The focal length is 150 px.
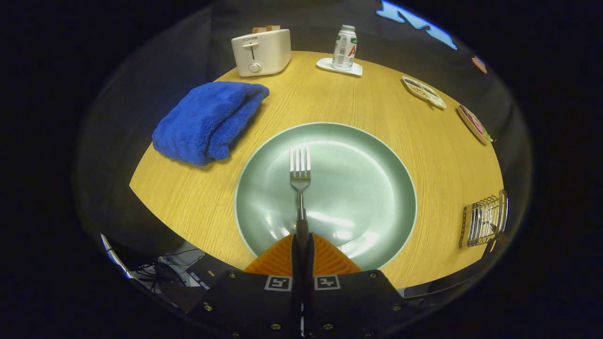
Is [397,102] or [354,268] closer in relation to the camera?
[354,268]

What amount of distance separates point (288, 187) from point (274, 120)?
0.128m

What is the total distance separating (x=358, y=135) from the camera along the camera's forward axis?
17.2 cm

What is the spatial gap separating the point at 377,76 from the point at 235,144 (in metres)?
0.455

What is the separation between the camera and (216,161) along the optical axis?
18.2 centimetres

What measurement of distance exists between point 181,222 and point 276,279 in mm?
162

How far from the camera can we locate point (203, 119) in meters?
0.137

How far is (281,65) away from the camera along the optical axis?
26.6 centimetres

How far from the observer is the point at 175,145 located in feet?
0.460

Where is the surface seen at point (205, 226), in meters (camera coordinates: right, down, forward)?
(-0.115, 0.068, 0.143)

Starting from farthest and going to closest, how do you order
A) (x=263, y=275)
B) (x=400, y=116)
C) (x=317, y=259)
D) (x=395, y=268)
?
1. (x=400, y=116)
2. (x=395, y=268)
3. (x=317, y=259)
4. (x=263, y=275)

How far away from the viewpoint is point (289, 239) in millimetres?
124

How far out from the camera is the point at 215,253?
0.129 m

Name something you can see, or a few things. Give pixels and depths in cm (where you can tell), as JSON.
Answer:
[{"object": "small white coaster", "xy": [357, 70], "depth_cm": 32.3}, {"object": "plate", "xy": [377, 155], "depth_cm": 17.5}, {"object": "can", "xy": [345, 48]}, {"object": "white toaster", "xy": [261, 52]}, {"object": "fork", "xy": [300, 175], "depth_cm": 16.8}, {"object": "wire holder", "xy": [484, 220]}]

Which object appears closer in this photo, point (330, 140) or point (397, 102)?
point (330, 140)

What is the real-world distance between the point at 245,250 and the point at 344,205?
0.390 feet

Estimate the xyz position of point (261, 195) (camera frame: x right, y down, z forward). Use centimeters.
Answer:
(-4.6, 2.3, 15.7)

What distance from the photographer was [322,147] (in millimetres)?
183
